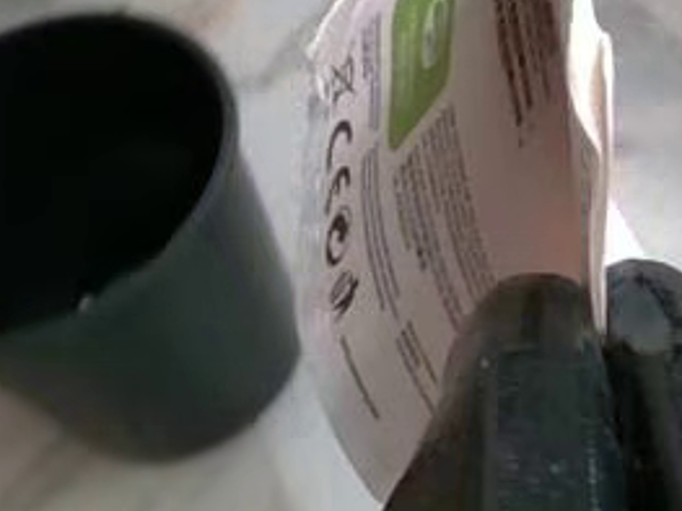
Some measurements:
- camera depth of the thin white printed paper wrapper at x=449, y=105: 13.2 centimeters
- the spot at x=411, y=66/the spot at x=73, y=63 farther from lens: the spot at x=73, y=63
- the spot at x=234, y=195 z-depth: 81.8 centimeters
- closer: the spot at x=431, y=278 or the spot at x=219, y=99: the spot at x=431, y=278
